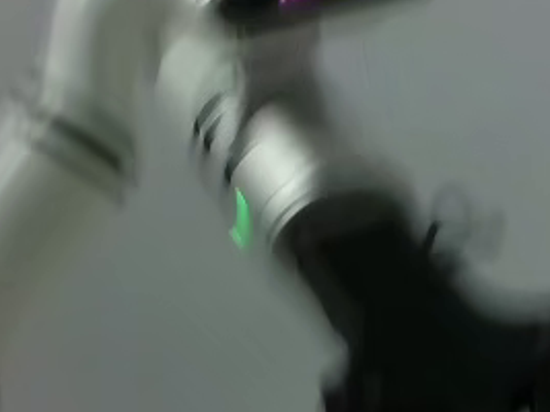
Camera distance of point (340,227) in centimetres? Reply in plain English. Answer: Looks like 47.6 cm.
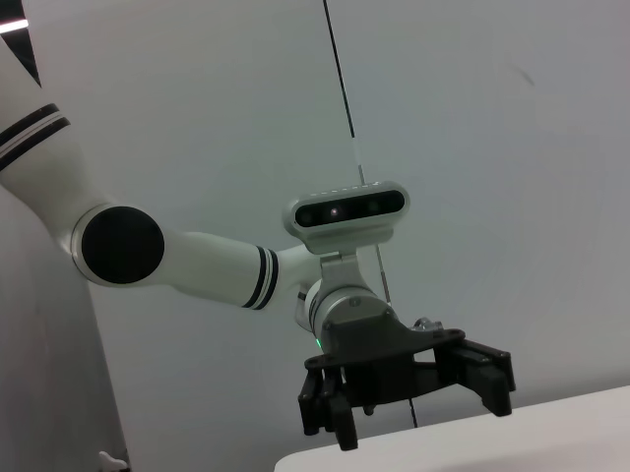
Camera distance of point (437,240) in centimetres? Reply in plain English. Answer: Looks like 78.6 cm.
